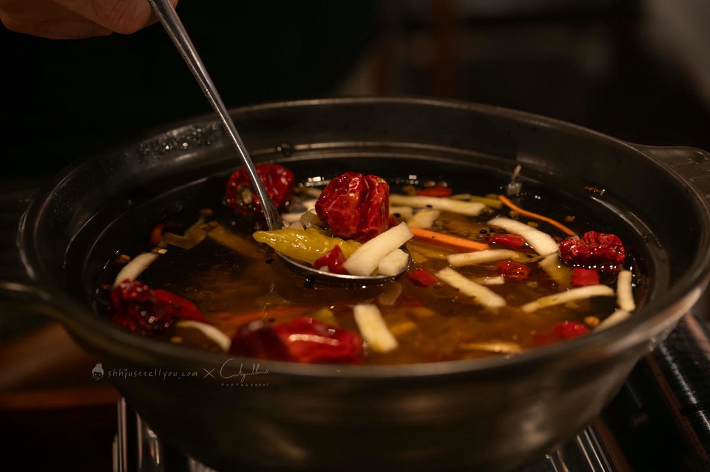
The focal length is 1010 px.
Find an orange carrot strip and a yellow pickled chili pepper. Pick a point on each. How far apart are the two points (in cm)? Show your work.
Orange carrot strip: at (536, 216), depth: about 47.7 cm
Yellow pickled chili pepper: at (305, 243), depth: about 43.7 cm
Offset across the image: about 10.8 cm
Depth offset = 47.7 - 43.7 = 4.0 cm
Straight-line distance = sqrt(offset across the image^2 + depth offset^2) = sqrt(10.8^2 + 4.0^2) = 11.5 cm
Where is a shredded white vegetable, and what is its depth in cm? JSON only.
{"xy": [568, 297], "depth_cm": 42.0}
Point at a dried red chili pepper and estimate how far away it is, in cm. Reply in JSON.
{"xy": [297, 343], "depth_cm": 36.9}
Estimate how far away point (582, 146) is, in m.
0.480
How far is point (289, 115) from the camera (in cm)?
52.1
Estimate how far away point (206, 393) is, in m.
0.337
